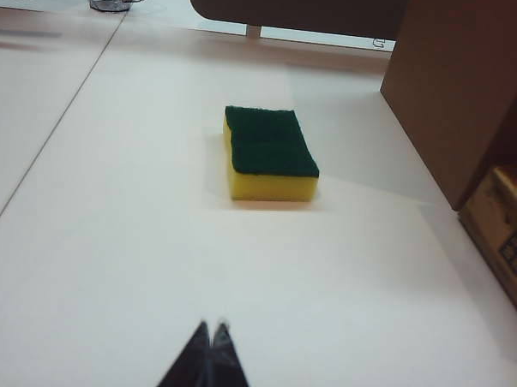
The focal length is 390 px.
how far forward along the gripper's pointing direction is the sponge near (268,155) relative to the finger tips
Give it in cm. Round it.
about 23cm
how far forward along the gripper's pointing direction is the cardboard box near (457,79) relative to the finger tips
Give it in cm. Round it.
about 28cm
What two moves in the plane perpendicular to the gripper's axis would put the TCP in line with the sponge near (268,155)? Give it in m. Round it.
0.02m right, then 0.06m down
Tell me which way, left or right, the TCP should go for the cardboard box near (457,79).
right
